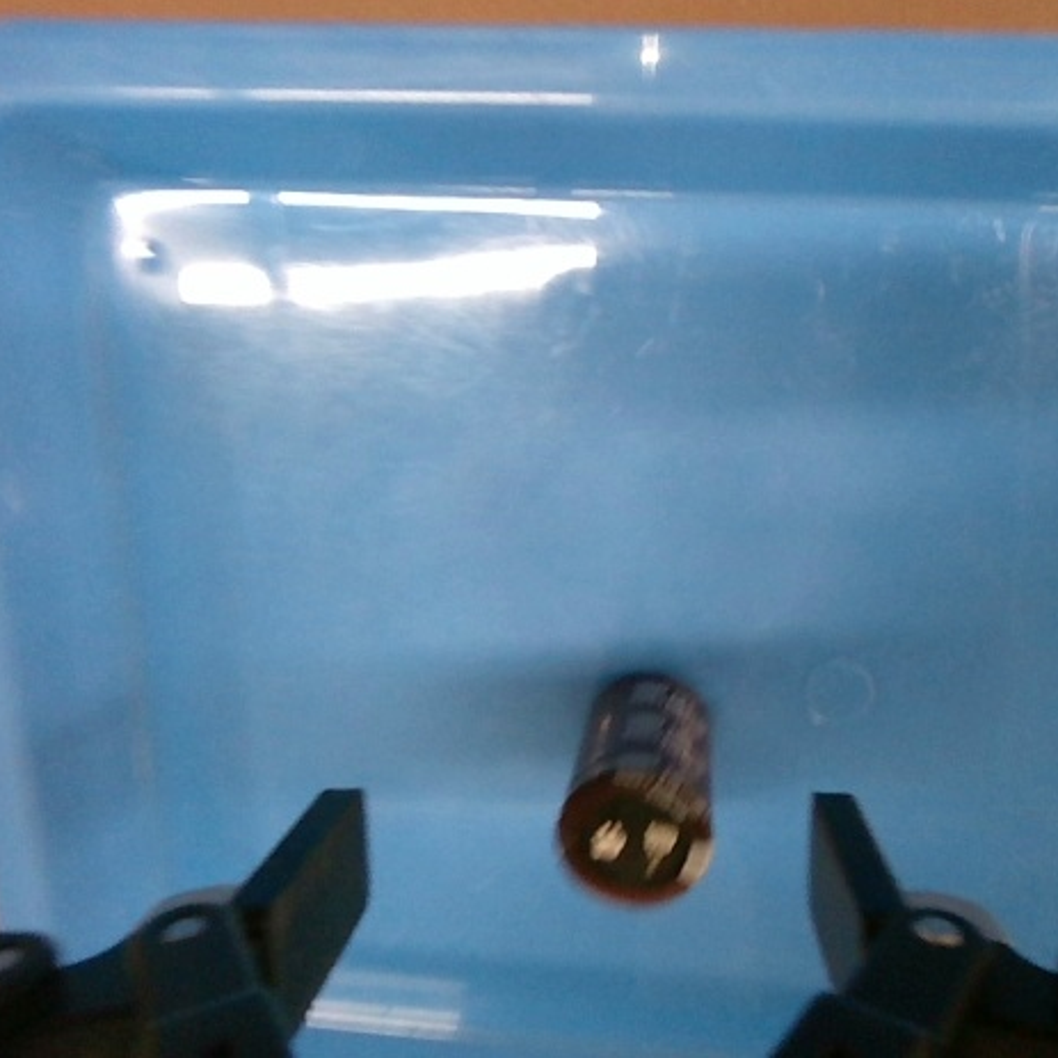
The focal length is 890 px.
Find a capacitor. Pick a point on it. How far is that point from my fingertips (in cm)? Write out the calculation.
Where the fingertips would meet: pixel (587, 854), depth ≈ 16.4 cm
Capacitor: pixel (636, 787), depth ≈ 16.3 cm
Ahead = object depth − fingertip depth = 16.3 − 16.4 = -0.1 cm
Right of the fingertips ≈ 0.9 cm
Down from the fingertips ≈ -1.3 cm
Straight-line distance = √(ahead² + right² + down²) = √((-0.1)² + 0.9² + (-1.3)²) = 1.6 cm
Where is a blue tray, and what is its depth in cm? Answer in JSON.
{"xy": [364, 487], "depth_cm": 20.3}
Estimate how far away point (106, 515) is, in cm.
20.6
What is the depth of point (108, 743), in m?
0.215
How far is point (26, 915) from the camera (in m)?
0.205
